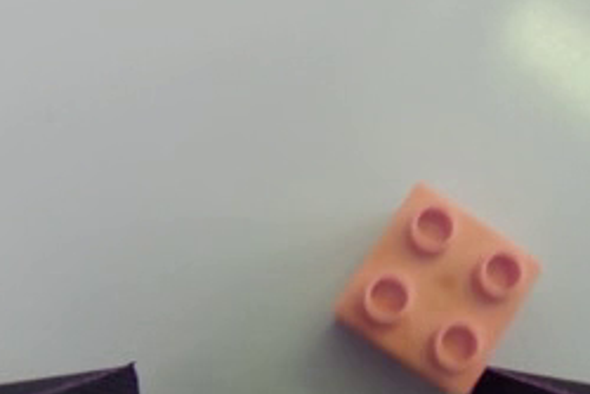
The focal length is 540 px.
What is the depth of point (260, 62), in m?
0.135
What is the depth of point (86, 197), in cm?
13.2
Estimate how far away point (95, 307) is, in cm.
12.5
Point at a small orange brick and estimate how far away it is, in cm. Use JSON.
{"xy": [437, 286], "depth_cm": 9.7}
